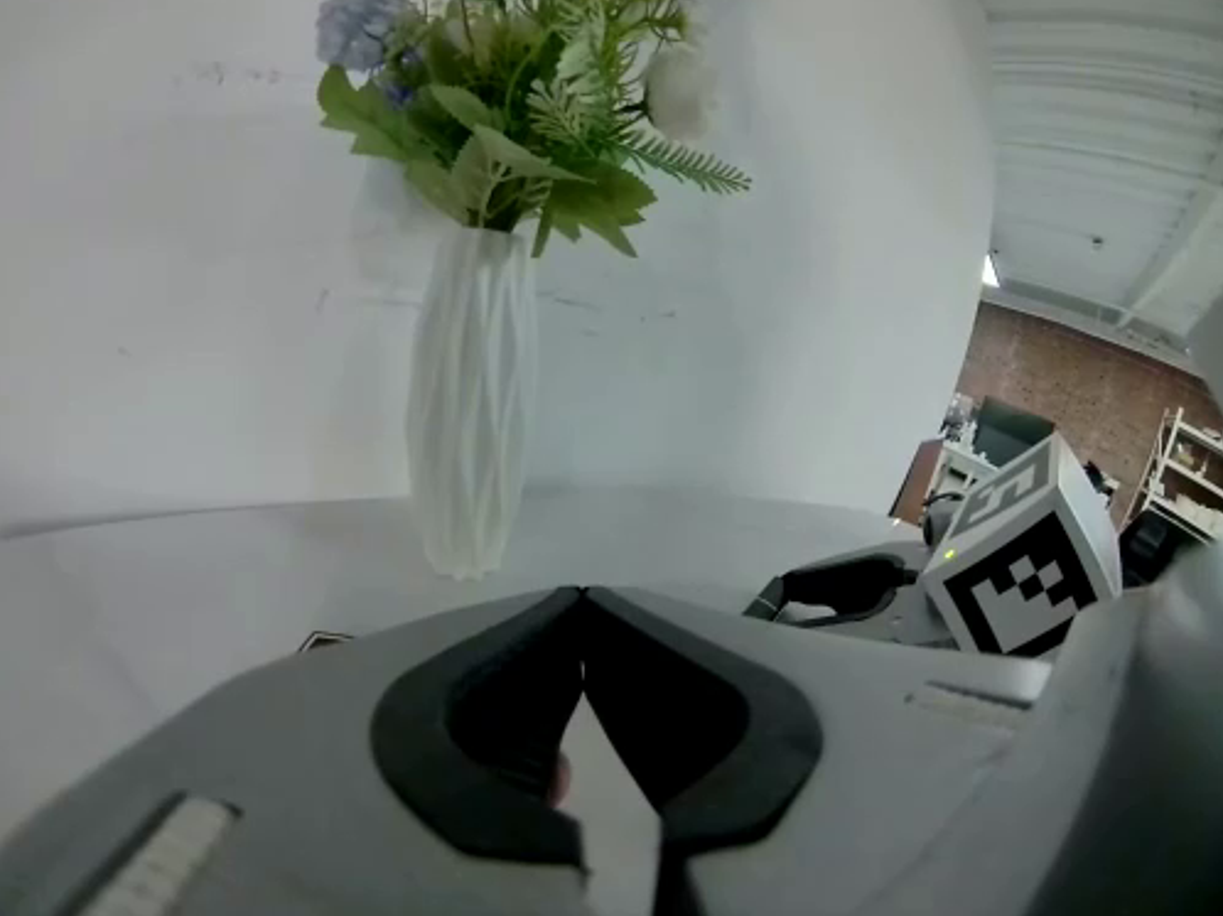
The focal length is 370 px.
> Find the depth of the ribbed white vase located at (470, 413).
17.7 cm or so.
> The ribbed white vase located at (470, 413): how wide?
Somewhere near 6.4 cm.
